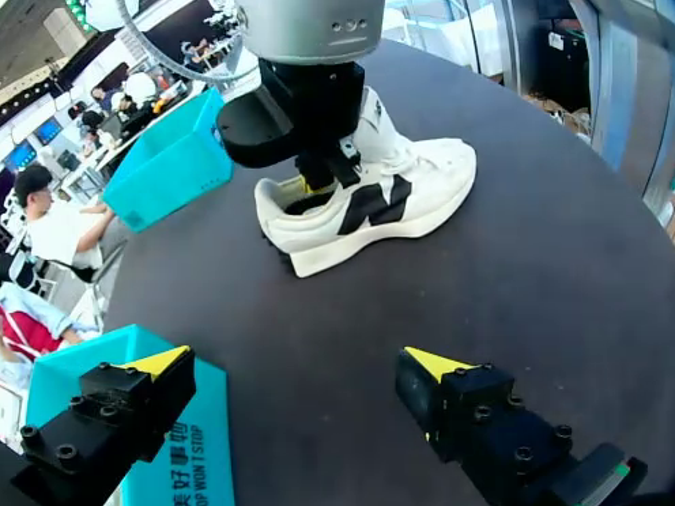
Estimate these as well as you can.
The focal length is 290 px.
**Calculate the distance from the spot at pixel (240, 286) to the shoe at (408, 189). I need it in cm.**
25.8

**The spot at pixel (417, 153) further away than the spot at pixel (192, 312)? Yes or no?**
no

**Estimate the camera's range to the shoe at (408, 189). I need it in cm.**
30.8

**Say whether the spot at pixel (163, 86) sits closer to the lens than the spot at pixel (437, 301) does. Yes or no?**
no

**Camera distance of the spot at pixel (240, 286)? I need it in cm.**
38.7

